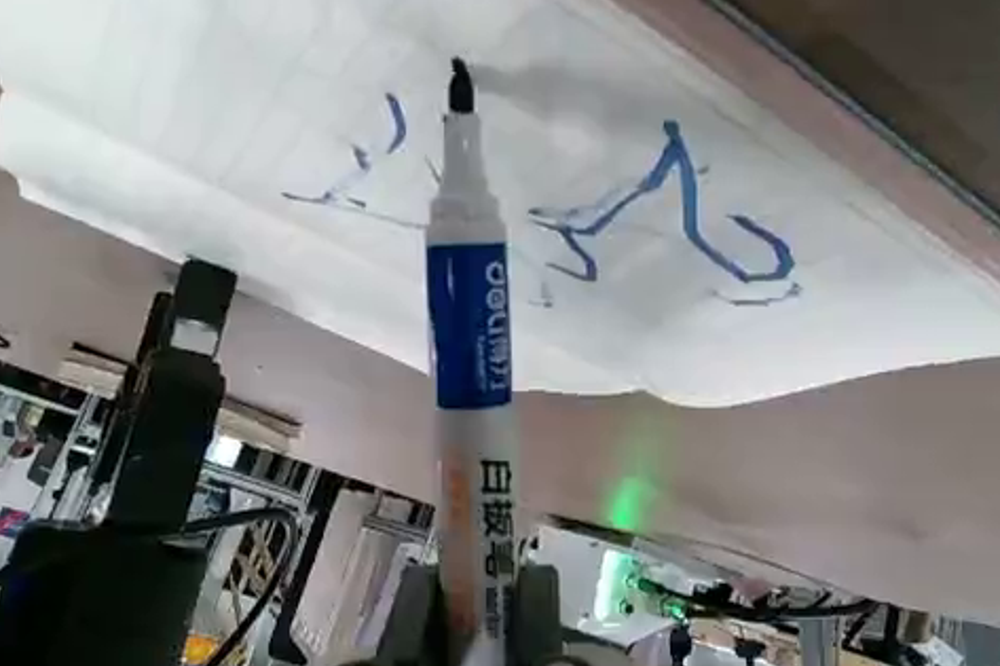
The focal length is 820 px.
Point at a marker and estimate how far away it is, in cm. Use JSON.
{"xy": [466, 235], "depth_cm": 13.3}
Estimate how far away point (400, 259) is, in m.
0.23
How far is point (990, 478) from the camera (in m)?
0.30
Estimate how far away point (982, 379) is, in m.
0.22
